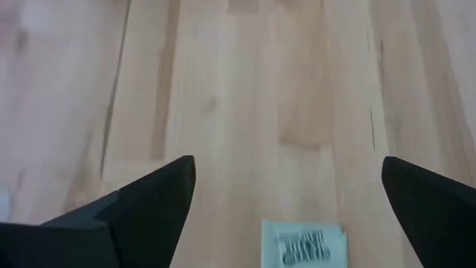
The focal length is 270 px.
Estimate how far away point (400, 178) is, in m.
0.094
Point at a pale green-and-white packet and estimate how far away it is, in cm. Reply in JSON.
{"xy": [301, 244], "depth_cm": 19.4}
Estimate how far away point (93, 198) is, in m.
0.192
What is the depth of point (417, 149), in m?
0.221
